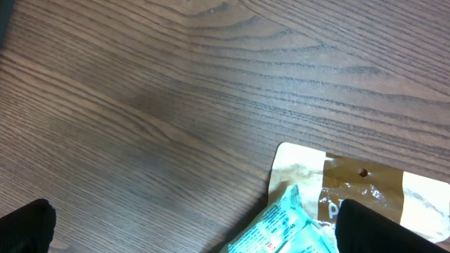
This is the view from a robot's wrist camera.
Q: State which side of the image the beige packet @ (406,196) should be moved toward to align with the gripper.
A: left
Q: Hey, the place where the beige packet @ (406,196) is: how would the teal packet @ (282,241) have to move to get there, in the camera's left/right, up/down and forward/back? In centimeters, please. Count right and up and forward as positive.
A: (+11.7, +3.3, +1.5)
